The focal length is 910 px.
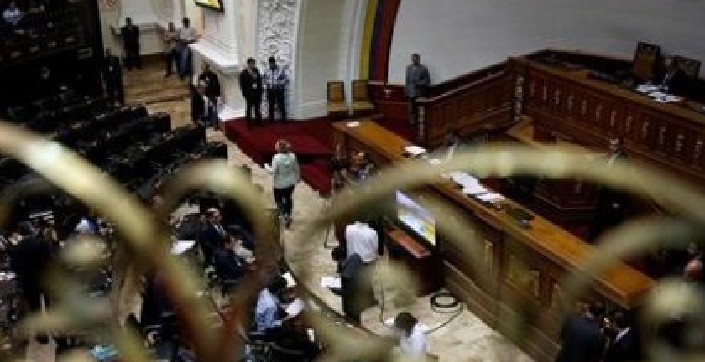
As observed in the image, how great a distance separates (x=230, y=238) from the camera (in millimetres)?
9391

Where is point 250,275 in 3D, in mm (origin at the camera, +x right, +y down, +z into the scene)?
(-125, 117, 1119)

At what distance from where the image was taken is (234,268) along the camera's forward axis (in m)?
8.52

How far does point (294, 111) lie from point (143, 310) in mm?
8836

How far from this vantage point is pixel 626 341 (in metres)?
6.66

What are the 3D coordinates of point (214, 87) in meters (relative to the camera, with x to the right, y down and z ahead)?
(-2.38, -1.60, 15.65)

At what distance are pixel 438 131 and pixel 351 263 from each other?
188 inches

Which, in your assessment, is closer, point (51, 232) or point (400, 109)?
point (51, 232)

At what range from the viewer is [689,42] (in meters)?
12.0

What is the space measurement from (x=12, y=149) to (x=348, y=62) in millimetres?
15000

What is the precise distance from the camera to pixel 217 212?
975cm

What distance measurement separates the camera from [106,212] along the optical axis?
3.47 feet

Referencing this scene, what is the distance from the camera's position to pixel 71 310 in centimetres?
143

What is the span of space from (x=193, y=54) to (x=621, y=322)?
38.5ft

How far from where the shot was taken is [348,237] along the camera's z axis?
358 inches

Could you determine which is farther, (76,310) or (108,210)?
(76,310)

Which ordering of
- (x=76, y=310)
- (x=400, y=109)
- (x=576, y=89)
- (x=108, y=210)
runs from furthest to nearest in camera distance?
(x=400, y=109), (x=576, y=89), (x=76, y=310), (x=108, y=210)

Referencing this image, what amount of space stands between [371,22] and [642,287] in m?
9.13

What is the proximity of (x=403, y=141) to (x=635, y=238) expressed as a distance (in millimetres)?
10397

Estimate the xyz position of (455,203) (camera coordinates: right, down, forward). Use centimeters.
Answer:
(107, 24, 948)

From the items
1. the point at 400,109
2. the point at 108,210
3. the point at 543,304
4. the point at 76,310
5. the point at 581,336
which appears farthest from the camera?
the point at 400,109

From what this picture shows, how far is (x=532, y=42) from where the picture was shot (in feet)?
46.4

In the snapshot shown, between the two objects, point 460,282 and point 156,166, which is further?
point 156,166
